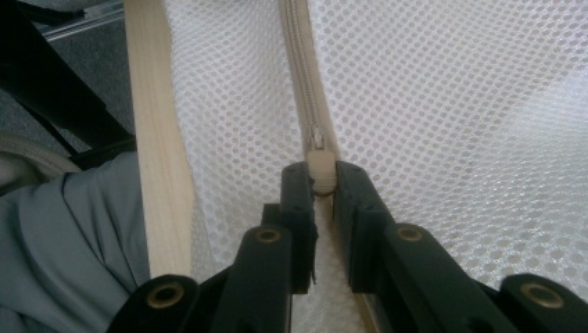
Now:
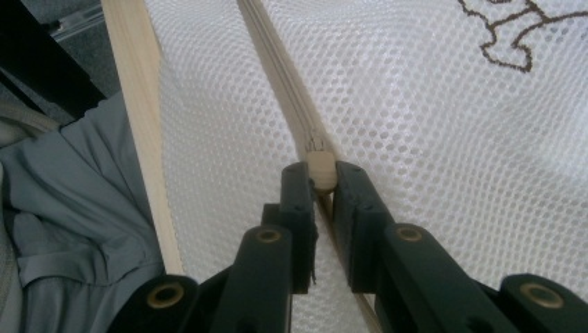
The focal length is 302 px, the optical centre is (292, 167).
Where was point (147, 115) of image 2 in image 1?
[168, 231]
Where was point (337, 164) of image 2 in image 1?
moved
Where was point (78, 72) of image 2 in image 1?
[93, 102]
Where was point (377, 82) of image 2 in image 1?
hidden
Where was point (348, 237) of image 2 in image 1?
on the gripper
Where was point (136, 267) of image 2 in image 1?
out of view
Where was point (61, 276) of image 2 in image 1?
out of view
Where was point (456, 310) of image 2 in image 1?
on the gripper
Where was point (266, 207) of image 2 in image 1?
on the gripper
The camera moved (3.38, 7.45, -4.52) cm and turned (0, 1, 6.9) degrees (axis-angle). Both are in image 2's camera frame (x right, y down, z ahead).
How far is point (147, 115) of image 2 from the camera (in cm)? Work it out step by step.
Same point in image 1: (168, 231)
Lens distortion: small
Without the rotation = (168, 231) rotated by (0, -1, -6.9) degrees = (170, 246)
Disparity in y = 246 - 115 = 131 px
Pixels from centre = 246 - 167 = 79 px
Depth = (focal length * move down - pixels from centre * move ahead) / disparity = (302 * 7.45 - 79 * (-4.52)) / 131 = (2249.9 - (-357.08)) / 131 = 2606.98 / 131 = 19.9 cm
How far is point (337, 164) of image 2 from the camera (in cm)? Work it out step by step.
Same point in image 1: it moved, so can't triangulate
Estimated depth: about 10.3 cm
